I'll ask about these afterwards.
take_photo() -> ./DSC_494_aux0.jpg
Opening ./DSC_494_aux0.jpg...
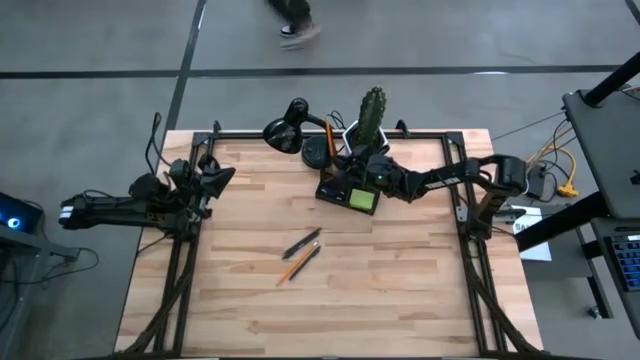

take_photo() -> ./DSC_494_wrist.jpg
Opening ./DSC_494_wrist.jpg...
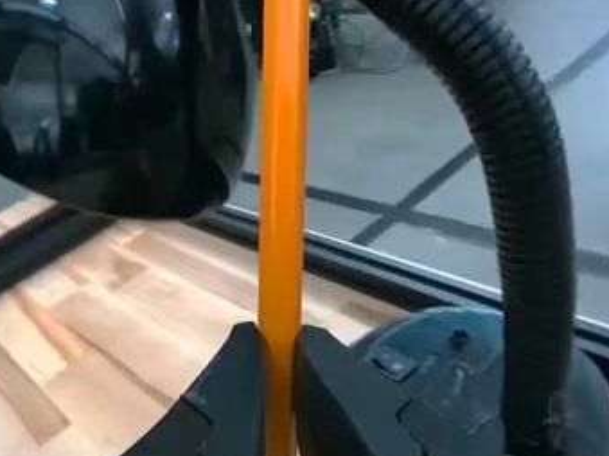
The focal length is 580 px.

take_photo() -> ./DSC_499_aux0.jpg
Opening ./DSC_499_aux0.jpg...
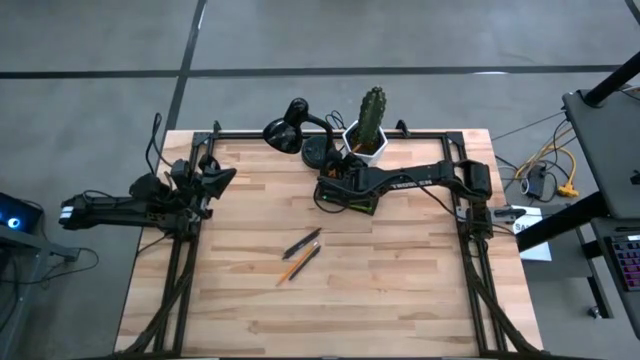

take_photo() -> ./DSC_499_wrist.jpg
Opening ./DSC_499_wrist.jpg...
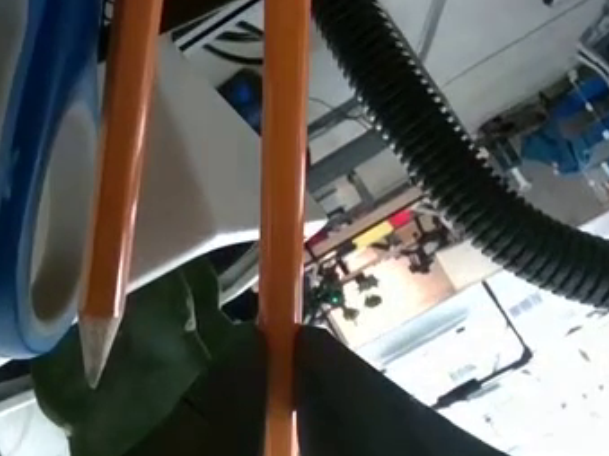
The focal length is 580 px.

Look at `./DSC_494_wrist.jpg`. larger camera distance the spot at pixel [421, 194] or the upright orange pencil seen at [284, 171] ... the spot at pixel [421, 194]
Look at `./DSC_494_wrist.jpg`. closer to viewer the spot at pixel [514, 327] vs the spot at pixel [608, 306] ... the spot at pixel [514, 327]
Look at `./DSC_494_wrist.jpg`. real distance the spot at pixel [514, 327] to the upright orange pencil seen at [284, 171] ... 12.7 cm
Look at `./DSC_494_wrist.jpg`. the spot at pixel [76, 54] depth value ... 18.5 cm
